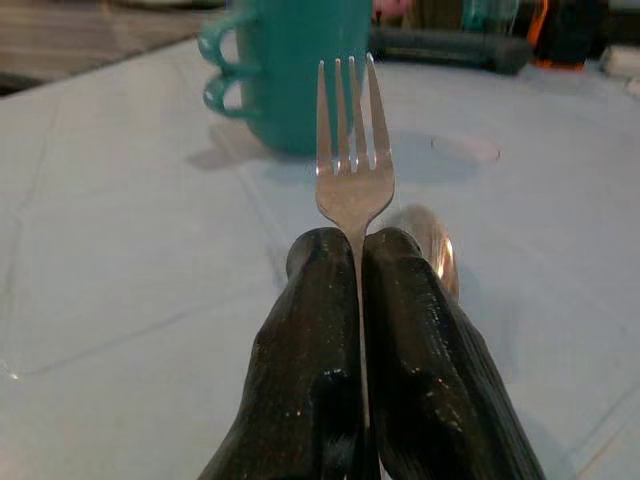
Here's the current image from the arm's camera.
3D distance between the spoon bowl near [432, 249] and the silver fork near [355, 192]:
4.6 centimeters
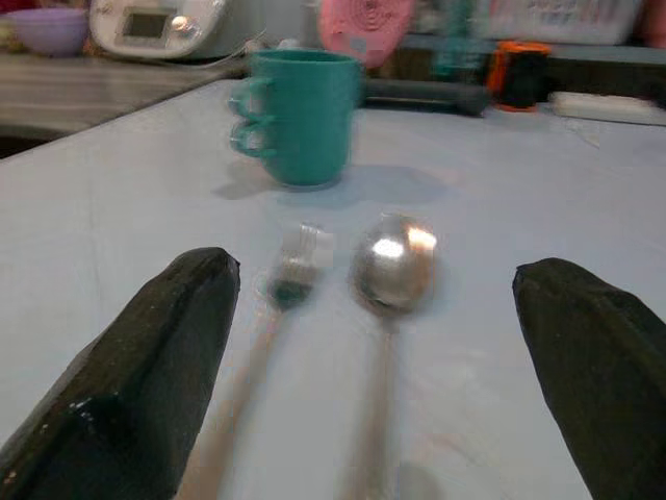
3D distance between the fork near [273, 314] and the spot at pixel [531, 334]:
13.2 centimeters
